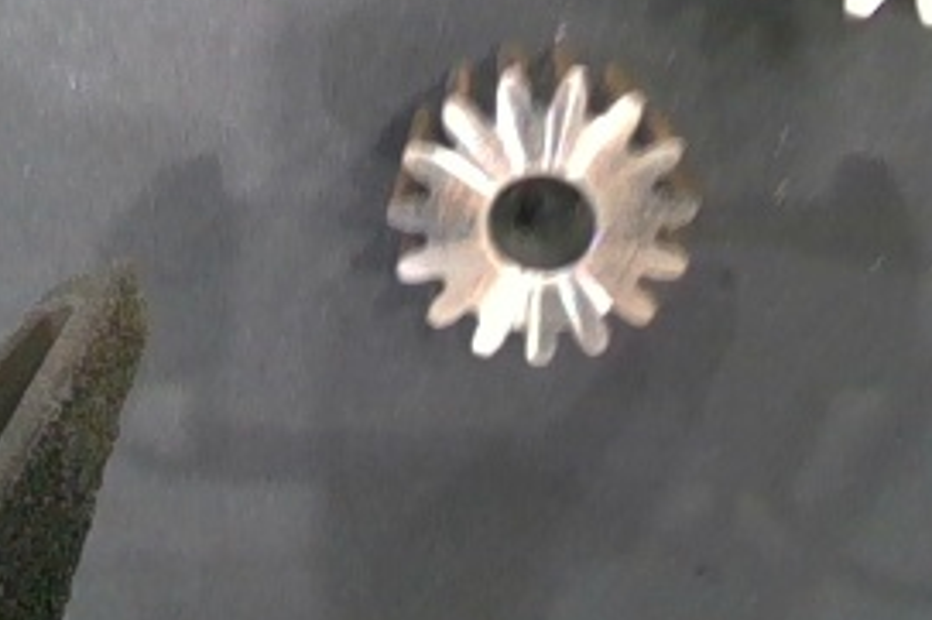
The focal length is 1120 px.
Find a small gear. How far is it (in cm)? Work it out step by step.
Position in the image: (543, 203)
Edge pixels: (400, 184), (672, 236)
Apparent size = sqrt((672 - 400)**2 + (236 - 184)**2) = 277 px
True size ~ 3.9 cm
Distance = focal length * true size / apparent size = 1120 * 3.9 / 277 = 15.8 cm
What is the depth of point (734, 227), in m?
0.176
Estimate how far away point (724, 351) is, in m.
0.186
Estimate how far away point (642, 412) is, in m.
0.191
